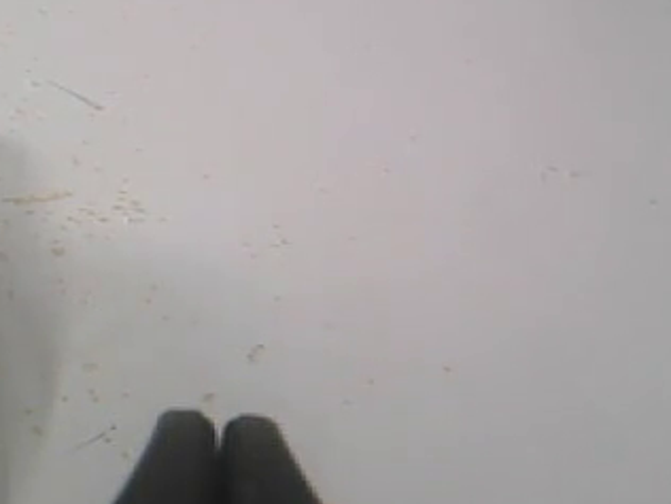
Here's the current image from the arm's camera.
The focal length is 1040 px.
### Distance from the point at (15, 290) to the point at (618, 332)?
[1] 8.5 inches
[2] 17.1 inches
[1]

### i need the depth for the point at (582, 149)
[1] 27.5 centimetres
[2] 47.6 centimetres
[2]

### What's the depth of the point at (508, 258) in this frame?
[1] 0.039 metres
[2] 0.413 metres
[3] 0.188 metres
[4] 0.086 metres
[2]

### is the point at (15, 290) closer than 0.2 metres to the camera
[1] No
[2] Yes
[1]

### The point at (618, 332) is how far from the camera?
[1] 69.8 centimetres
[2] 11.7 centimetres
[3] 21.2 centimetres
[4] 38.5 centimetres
[4]

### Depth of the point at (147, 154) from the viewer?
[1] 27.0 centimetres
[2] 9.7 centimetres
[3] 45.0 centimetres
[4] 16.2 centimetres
[3]

